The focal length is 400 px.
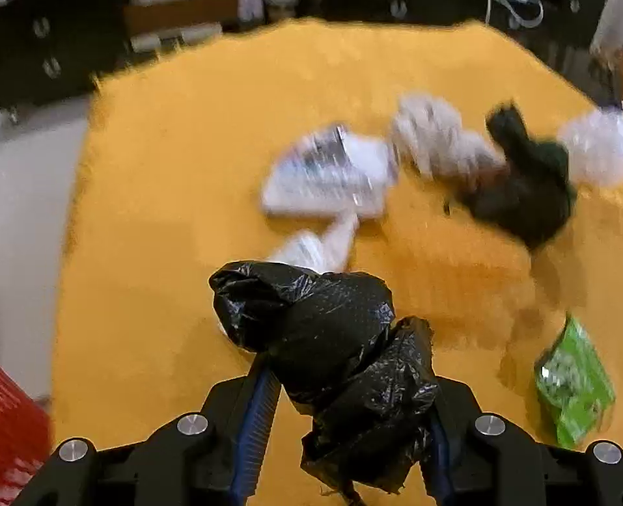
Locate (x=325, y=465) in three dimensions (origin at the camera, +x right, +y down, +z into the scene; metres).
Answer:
(0.003, 0.054, 0.092)

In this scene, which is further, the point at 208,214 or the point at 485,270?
the point at 208,214

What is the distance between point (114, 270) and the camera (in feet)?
0.706

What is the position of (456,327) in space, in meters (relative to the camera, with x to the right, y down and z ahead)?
(0.075, 0.039, 0.197)

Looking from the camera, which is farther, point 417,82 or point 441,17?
point 441,17

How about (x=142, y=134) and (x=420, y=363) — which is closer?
(x=420, y=363)

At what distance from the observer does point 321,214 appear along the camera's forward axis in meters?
0.237

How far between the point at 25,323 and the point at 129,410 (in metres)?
0.640

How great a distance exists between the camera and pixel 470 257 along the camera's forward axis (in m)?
0.185

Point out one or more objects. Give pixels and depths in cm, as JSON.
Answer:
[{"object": "crumpled black plastic bag", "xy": [331, 354], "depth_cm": 9.3}, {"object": "yellow tabletop", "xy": [207, 146], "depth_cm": 29.1}]

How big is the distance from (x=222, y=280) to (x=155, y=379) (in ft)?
0.328

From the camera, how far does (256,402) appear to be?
3.51 inches

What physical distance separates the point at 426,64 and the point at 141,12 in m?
0.994

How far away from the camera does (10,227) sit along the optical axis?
75.9 centimetres

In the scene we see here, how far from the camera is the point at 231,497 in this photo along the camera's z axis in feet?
0.210

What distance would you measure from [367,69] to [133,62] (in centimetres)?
99.4

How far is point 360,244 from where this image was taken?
20.7 centimetres

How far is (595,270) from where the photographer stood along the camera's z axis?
8.81 inches
